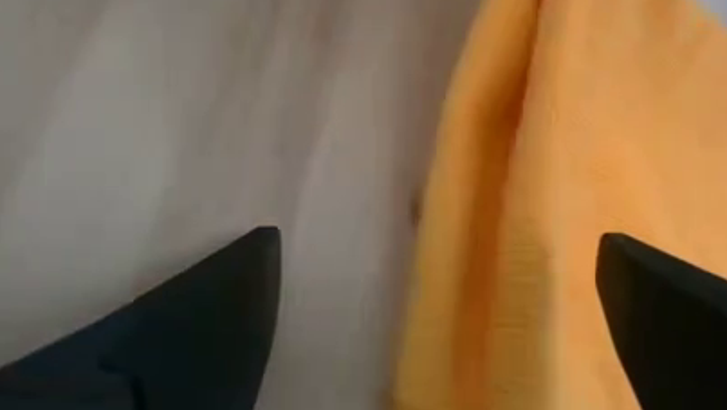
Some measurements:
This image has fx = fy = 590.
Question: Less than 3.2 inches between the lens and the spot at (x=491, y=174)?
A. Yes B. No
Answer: B. No

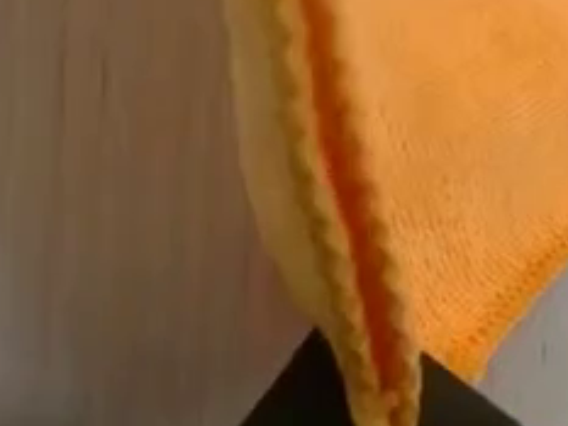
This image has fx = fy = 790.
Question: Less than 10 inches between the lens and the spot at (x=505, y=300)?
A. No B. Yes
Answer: B. Yes

